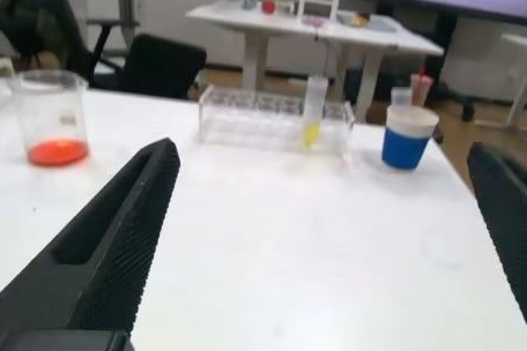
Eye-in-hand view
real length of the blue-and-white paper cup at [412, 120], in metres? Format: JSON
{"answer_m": 0.103}
